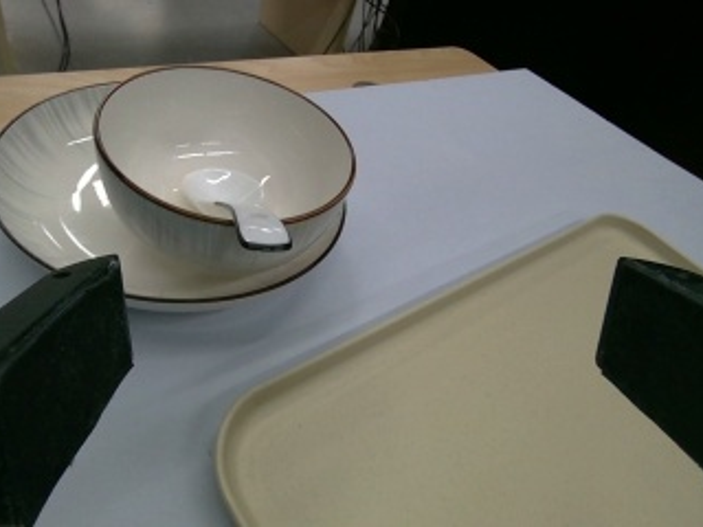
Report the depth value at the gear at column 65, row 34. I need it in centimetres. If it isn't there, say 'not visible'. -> not visible
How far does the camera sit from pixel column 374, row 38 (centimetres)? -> 165.6 cm.
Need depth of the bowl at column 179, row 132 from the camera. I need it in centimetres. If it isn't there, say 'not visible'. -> 23.9 cm.
